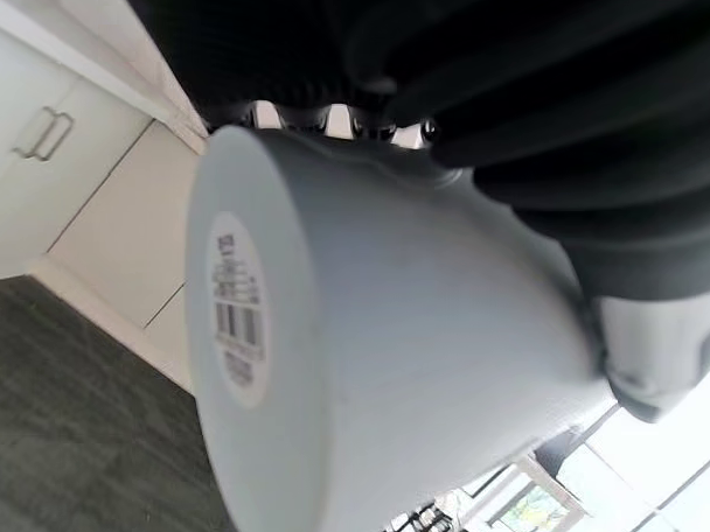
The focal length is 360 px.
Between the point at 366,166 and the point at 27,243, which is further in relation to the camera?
the point at 27,243

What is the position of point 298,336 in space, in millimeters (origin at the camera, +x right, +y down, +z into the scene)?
(-10, 13, 66)

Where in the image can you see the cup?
[371,373]

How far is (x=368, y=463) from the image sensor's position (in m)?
0.063

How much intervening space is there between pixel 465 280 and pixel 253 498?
74 millimetres

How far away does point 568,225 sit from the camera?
0.211ft

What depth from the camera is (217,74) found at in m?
0.075

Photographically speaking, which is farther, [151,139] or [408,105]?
[151,139]

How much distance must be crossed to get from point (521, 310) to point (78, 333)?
1536 millimetres

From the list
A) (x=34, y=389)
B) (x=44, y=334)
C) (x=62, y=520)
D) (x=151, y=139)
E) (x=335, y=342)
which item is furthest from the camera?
(x=151, y=139)

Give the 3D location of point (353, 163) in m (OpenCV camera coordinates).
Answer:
(0.000, -0.021, 0.076)

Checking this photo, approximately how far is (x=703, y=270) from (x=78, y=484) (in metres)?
1.214

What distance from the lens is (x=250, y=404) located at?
8.7 cm

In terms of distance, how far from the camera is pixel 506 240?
0.267ft

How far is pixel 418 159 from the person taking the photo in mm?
84

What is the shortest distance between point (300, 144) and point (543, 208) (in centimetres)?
4.8

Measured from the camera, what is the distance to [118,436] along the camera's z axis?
3.451 ft

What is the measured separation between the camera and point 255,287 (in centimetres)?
8.0
